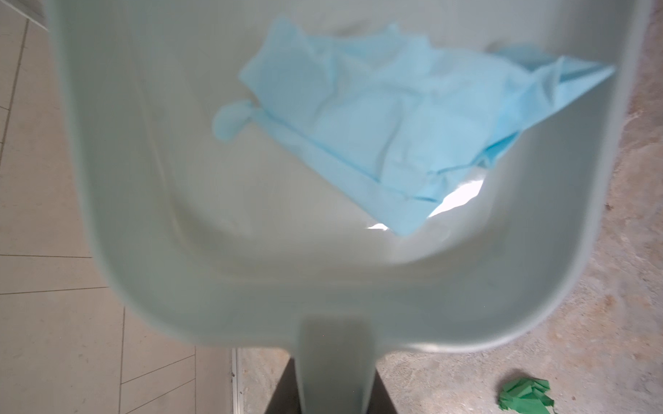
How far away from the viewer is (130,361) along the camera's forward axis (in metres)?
0.33

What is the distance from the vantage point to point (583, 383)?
0.995ft

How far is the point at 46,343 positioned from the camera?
0.26 metres

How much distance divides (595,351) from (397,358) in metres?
0.25

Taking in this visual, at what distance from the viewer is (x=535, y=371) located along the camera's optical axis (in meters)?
0.32

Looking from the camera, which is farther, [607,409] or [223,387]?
[223,387]

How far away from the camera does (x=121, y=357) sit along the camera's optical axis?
12.41 inches

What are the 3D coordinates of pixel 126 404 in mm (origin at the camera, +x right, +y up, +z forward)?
(-277, -250, 309)

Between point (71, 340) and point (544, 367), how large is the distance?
595 mm

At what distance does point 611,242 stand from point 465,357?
0.24 meters

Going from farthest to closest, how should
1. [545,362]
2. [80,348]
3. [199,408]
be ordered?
[199,408] > [545,362] > [80,348]

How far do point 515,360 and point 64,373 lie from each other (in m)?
0.56

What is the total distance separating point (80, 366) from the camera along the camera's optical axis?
0.28 meters

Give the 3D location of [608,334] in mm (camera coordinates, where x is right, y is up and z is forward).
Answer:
(352, -151, 308)

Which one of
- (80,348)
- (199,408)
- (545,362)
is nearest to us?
(80,348)

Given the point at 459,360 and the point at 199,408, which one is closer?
the point at 459,360

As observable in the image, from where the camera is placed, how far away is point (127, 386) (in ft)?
1.03

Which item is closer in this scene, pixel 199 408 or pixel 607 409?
pixel 607 409

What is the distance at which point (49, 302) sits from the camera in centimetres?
26.4

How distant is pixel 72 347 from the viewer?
273mm

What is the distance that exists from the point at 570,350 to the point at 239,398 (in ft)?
1.70

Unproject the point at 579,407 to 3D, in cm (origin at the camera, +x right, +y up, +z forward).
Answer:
(31.3, -23.6, 30.0)
